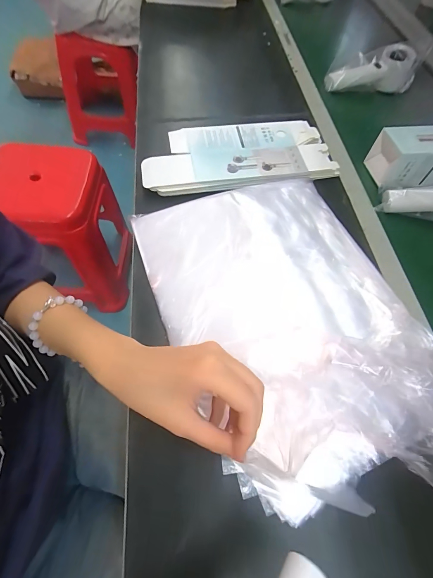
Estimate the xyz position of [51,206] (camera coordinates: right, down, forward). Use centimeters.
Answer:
(-41.1, -20.5, 71.8)

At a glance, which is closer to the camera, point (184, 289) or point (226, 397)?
point (226, 397)

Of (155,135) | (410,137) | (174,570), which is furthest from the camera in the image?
(155,135)

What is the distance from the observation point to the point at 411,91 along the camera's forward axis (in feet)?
1.872

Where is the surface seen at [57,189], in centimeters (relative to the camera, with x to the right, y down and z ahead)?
(-39.7, -24.8, 72.0)

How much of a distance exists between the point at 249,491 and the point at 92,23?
1355mm

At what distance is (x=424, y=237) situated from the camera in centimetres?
44.5

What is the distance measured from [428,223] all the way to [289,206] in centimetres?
21.7

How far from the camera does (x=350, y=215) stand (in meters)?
0.401

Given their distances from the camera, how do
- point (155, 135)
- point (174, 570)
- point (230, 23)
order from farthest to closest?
point (230, 23) → point (155, 135) → point (174, 570)

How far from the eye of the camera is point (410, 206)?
1.315 feet

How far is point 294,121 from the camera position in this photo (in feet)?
1.528

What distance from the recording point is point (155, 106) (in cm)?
46.4

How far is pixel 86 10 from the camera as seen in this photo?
37.58 inches

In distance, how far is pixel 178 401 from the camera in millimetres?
215

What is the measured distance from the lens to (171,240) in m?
0.355

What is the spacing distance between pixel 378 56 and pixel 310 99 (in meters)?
0.149

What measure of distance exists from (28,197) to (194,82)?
49.1 centimetres

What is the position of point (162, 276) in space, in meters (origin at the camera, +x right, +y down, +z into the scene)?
(-0.062, -0.014, 0.338)

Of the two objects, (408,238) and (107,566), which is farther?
(408,238)

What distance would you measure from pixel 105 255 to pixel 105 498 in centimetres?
65.9

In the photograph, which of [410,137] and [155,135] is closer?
[410,137]

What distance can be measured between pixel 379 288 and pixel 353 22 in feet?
2.806
